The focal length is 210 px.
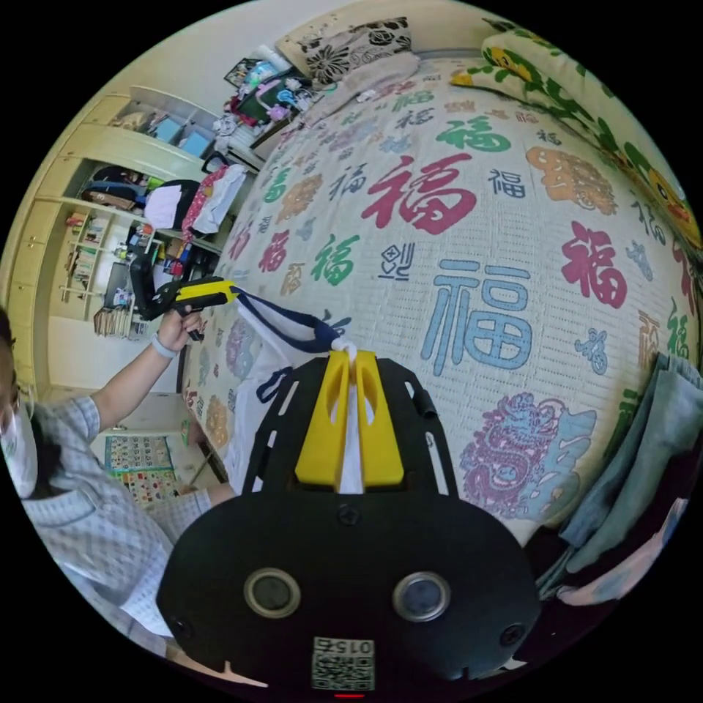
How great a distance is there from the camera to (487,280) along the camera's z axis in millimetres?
221

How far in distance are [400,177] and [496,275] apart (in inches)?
10.63

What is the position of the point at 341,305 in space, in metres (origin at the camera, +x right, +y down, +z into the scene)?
(-0.019, -0.087, 0.338)

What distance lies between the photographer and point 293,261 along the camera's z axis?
0.432 m

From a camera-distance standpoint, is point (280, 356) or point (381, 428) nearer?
point (381, 428)

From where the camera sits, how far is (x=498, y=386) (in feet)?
0.684

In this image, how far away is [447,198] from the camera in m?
0.251

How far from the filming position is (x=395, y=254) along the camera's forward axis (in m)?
0.293

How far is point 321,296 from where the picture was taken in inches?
14.41

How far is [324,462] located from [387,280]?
0.285 metres

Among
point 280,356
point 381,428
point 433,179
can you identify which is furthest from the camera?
point 280,356

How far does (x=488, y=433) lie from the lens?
0.207 meters

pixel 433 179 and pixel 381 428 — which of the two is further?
pixel 433 179

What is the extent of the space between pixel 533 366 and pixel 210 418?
0.875 metres

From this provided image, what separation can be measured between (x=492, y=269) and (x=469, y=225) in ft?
0.262

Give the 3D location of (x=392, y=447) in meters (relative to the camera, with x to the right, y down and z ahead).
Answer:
(0.014, 0.031, 0.068)

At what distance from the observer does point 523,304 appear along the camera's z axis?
196 mm

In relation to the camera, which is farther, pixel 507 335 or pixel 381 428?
pixel 507 335

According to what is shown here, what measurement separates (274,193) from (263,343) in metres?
0.558

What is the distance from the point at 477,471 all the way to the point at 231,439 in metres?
0.622

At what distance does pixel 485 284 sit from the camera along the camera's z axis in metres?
0.222

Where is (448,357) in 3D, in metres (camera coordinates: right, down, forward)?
(0.120, 0.000, 0.243)

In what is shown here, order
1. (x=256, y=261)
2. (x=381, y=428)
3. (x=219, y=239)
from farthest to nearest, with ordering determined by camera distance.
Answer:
(x=219, y=239) → (x=256, y=261) → (x=381, y=428)
